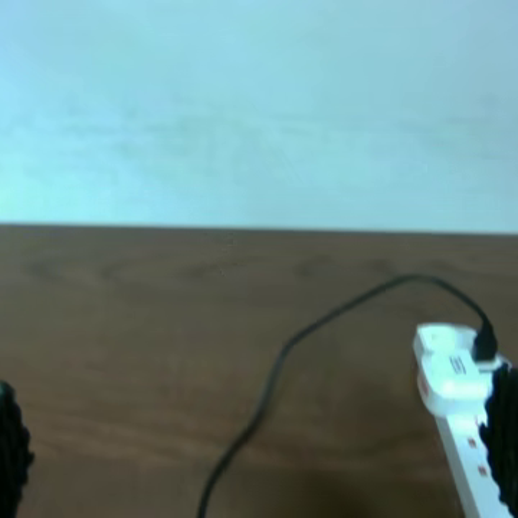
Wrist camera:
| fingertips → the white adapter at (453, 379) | 305 mm |
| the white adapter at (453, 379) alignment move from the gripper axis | right: 157 mm; down: 158 mm |
